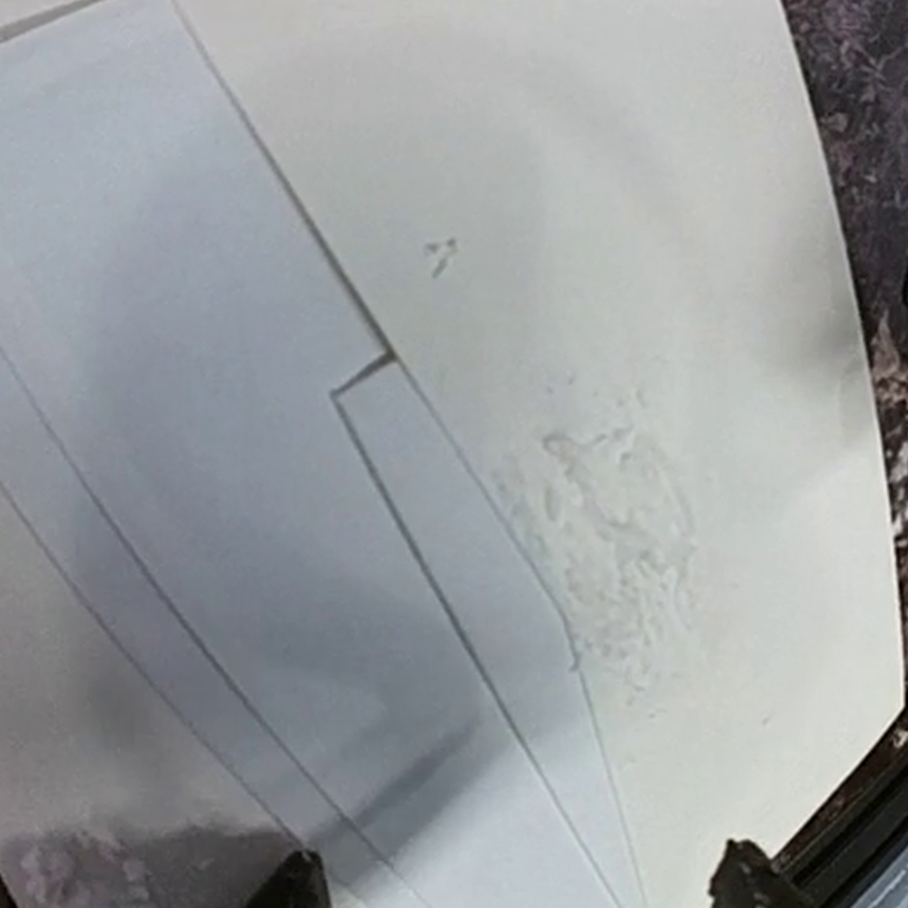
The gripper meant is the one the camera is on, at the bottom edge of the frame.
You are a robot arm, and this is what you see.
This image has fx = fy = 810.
<question>Can you tell me how I should move the hand, sideways, vertically and forward or back, to get to the envelope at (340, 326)? Give it in millimeters. Just the number. Use signs: + is left and down and forward.</question>
<answer>+21, -64, +26</answer>
